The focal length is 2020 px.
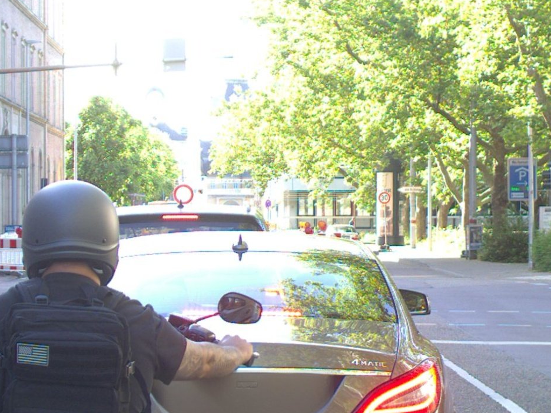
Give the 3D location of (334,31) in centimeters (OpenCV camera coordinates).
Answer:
(221, -656, 7615)

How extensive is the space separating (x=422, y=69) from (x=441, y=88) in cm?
179

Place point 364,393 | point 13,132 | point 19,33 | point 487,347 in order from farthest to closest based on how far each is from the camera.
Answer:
point 19,33
point 13,132
point 487,347
point 364,393

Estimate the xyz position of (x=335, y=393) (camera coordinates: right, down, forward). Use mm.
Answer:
(240, 739, 8017)

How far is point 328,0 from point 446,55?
244 inches

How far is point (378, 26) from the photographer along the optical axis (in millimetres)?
75982

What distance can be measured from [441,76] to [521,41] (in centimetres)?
1697

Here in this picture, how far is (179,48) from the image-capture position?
5175 centimetres

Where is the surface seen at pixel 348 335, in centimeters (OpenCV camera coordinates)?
(29, 52, 815)

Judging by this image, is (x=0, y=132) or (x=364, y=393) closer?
(x=364, y=393)

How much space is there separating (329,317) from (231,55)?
4357 cm

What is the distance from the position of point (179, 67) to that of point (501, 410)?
36.5 metres

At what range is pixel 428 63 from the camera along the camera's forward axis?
6998cm

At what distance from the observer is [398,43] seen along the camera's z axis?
7080cm

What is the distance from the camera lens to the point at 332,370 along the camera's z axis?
8.02 metres

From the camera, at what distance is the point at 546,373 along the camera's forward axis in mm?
20036

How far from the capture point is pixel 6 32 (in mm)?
70850

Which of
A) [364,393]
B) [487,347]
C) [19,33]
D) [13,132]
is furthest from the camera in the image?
[19,33]

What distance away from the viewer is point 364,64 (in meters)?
77.1

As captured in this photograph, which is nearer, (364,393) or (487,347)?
(364,393)

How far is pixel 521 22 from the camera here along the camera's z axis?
181 feet

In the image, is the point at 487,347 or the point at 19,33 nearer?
the point at 487,347

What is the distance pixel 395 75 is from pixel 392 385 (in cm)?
6637
